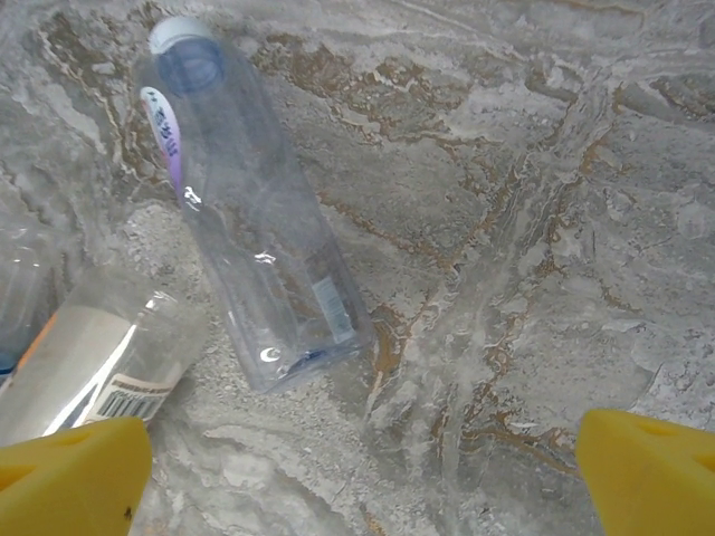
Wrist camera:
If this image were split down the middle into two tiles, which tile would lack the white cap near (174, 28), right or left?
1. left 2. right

2

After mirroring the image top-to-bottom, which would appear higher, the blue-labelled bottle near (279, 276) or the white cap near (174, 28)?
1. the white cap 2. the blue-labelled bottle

2

